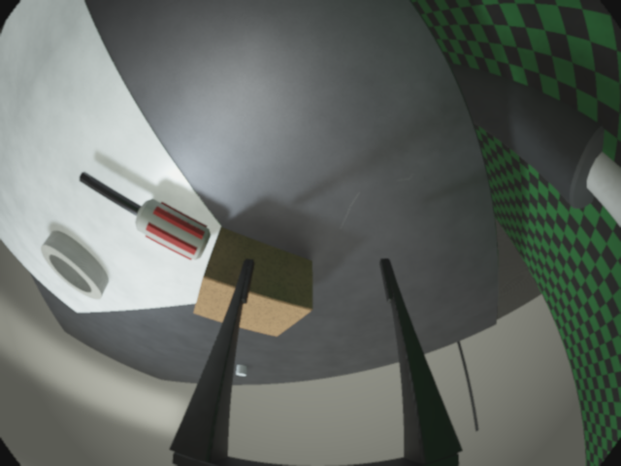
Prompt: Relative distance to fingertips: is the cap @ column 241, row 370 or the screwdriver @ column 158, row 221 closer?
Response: The screwdriver.

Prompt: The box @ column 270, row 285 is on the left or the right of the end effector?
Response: Left.

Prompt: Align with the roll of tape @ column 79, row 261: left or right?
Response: Left.

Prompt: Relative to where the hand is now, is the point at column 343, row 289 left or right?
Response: Right.

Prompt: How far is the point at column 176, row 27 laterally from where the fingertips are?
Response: Left 6.6cm.

